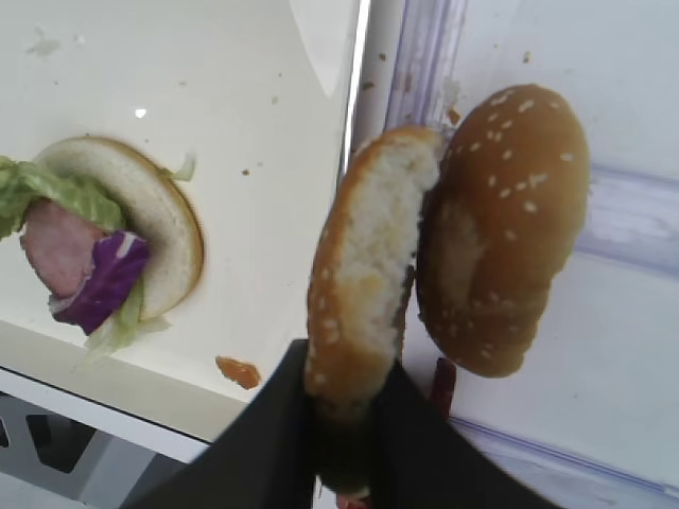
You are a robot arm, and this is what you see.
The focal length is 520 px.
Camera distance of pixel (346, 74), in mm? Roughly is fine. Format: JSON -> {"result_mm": 191}
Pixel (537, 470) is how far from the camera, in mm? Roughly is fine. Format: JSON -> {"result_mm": 243}
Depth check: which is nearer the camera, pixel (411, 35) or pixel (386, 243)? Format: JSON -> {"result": "pixel (386, 243)"}
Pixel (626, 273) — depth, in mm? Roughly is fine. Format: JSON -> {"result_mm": 193}
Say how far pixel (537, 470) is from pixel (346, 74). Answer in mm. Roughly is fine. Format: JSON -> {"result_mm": 197}
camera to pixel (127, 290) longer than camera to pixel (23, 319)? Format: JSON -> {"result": false}
